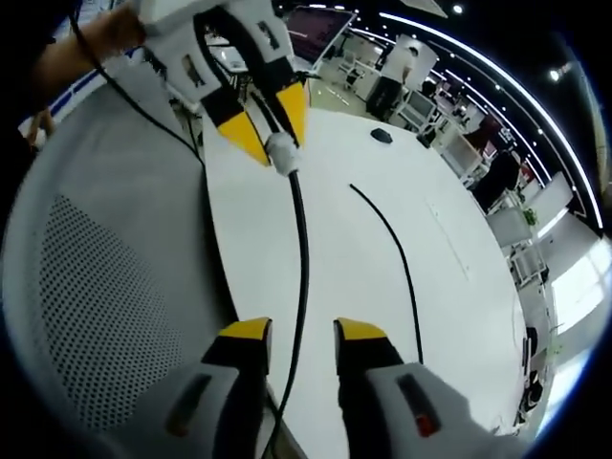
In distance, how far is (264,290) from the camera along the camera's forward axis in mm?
258

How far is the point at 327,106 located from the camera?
8.471 ft

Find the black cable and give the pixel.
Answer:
(300, 230)

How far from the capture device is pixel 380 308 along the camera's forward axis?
298mm

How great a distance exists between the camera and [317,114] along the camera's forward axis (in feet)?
1.988

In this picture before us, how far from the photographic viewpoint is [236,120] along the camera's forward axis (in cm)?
10.4

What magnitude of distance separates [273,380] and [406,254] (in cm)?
34.0

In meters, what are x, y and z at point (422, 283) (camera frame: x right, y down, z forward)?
(0.239, 0.106, 0.357)

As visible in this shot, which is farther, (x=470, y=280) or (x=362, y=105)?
(x=362, y=105)

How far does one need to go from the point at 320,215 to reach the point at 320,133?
30.4 centimetres

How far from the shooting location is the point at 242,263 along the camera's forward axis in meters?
0.268

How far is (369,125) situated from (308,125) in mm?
335

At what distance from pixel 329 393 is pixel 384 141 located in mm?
756

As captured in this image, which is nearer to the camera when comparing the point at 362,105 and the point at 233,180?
the point at 233,180

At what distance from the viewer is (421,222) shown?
46.7cm

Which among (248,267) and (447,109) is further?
(447,109)

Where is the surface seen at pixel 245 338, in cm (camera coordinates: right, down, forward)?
(-2.9, 5.0, 8.2)

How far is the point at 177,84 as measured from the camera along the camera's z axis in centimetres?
7.5
